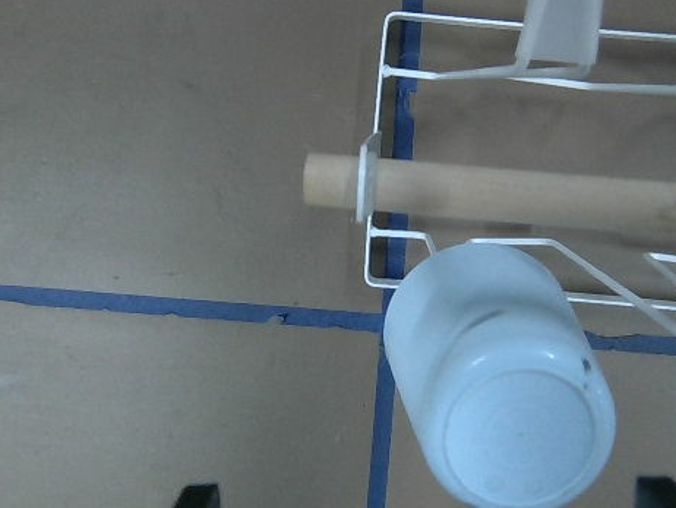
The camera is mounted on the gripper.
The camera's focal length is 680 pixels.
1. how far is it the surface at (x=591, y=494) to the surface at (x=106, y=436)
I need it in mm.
269 mm
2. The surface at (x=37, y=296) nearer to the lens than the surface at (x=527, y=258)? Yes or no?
no
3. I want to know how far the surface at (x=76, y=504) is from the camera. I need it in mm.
394 mm
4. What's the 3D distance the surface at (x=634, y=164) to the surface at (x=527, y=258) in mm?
114 mm
